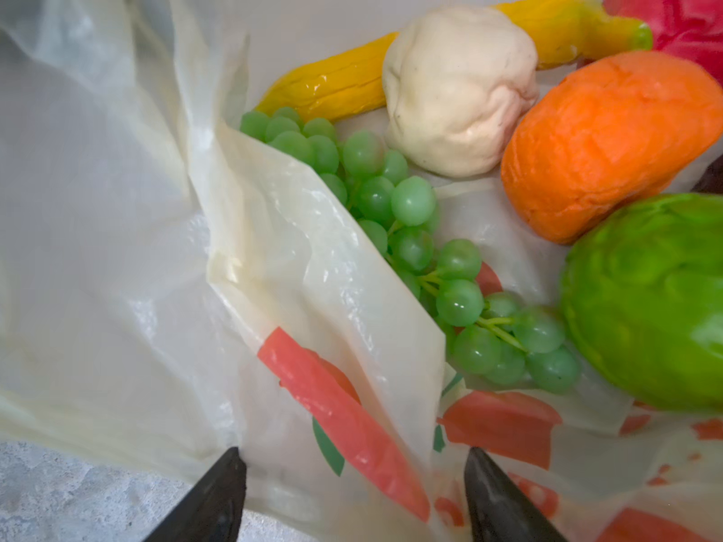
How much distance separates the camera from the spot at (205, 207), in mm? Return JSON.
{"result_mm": 79}
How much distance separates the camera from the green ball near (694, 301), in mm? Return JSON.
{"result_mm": 93}
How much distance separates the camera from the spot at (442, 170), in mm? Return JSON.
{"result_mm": 156}
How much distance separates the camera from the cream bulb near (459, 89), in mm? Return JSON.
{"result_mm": 127}
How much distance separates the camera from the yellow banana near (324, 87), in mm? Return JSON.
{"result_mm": 172}
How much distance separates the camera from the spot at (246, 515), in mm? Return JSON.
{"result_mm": 135}
